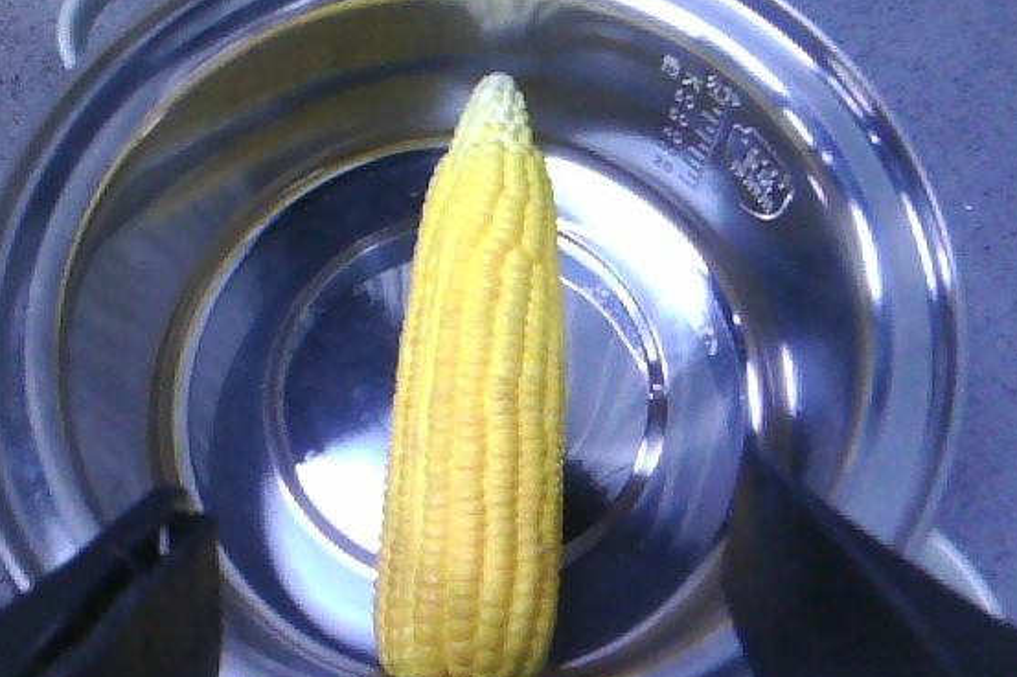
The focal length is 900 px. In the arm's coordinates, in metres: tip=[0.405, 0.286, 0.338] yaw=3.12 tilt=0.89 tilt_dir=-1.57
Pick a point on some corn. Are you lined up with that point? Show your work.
Corn: pixel (482, 411)
Where the gripper would land if it went straight down: (485, 665)
Offset right in the picture ≈ 0.002 m
Offset up in the picture ≈ 0.057 m
Picture right, in the arm's axes = (cos(yaw), sin(yaw)) = (cos(3.12), sin(3.12)) = (-1.000, 0.022)
Picture up, in the arm's axes = (-sin(yaw), cos(yaw)) = (-0.022, -1.000)
Move = offset right × picture right + offset up × picture up = 0.002 × (-1.000, 0.022) + 0.057 × (-0.022, -1.000) = (-0.003, -0.057) m
Target = tip + move = (0.405, 0.286) + (-0.003, -0.057) = (0.402, 0.229) m
Length of the move = √((-0.003)² + (-0.057)²) = 0.057 m
Lined up (within 0.02 m)? 0.057 ≥ 0.02, so no
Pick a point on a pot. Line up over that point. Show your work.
Pot: pixel (107, 245)
Where the gripper would land if it went straight down: (485, 665)
Offset right in the picture ≈ -0.098 m
Offset up in the picture ≈ 0.106 m
Picture right, in the arm's axes = (cos(yaw), sin(yaw)) = (cos(3.12), sin(3.12)) = (-1.000, 0.022)
Picture up, in the arm's axes = (-sin(yaw), cos(yaw)) = (-0.022, -1.000)
Move = offset right × picture right + offset up × picture up = -0.098 × (-1.000, 0.022) + 0.106 × (-0.022, -1.000) = (0.096, -0.108) m
Target = tip + move = (0.405, 0.286) + (0.096, -0.108) = (0.501, 0.178) m
Length of the move = √(0.096² + (-0.108)²) = 0.144 m
Lined up before the move (within 0.02 m)? 0.144 ≥ 0.02, so no
